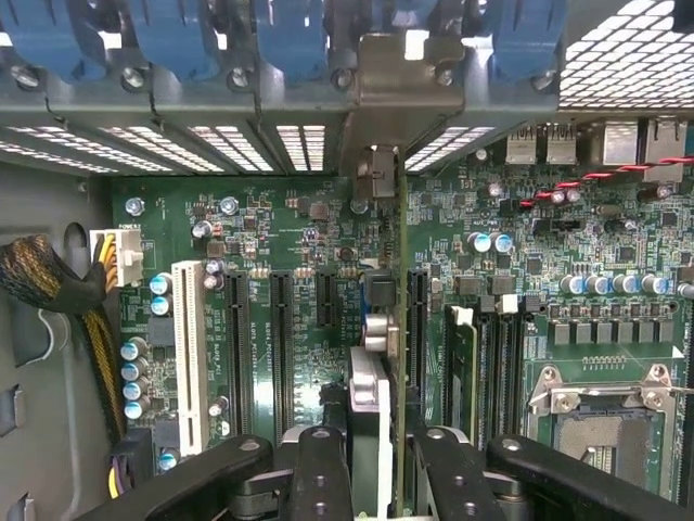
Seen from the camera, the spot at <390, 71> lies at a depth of 84 millimeters.
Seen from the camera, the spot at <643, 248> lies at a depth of 204 millimeters.
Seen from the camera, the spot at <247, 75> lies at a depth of 83 millimeters.
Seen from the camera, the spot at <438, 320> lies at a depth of 201 millimeters.
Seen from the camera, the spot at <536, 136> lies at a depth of 181 millimeters.
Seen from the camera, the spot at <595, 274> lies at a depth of 203 millimeters.
